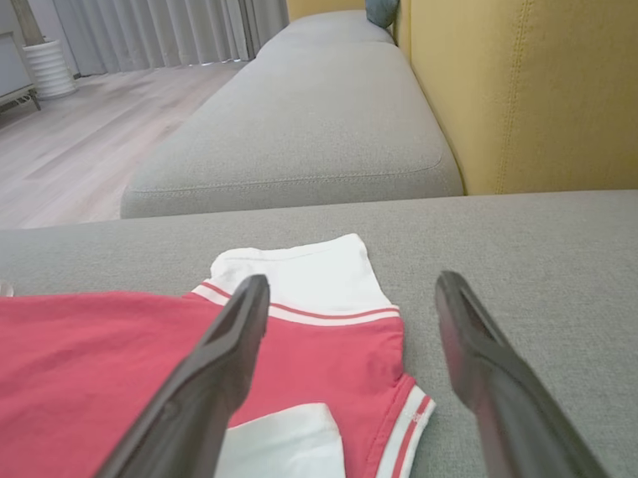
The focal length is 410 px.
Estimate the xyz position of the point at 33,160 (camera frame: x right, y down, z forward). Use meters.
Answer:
(-1.311, -0.360, 1.969)

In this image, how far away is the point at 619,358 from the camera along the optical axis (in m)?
0.238

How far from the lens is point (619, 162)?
0.505 metres

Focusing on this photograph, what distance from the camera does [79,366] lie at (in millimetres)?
288

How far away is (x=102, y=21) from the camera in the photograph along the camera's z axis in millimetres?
3609

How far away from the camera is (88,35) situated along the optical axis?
3.675m

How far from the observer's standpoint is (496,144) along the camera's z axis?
546mm

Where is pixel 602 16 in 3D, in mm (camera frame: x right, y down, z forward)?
(305, -241, 424)

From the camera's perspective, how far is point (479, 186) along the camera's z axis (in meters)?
0.601

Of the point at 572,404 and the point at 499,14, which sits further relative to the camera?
the point at 499,14

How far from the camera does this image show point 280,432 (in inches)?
8.31

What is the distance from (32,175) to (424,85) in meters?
1.651

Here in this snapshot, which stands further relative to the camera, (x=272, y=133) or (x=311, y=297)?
(x=272, y=133)

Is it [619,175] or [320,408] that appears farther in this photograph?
[619,175]

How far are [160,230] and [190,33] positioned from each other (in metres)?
3.688

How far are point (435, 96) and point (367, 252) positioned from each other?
2.138 feet

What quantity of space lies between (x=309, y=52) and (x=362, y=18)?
0.891m

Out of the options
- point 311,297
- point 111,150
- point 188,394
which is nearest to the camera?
point 188,394

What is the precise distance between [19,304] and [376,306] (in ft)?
0.957

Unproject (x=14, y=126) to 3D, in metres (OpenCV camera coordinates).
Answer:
(-1.850, -0.687, 2.610)

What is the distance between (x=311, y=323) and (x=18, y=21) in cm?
376.1

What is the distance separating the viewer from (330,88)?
37.44 inches

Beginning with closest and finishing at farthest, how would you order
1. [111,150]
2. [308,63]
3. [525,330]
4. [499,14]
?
[525,330], [499,14], [308,63], [111,150]
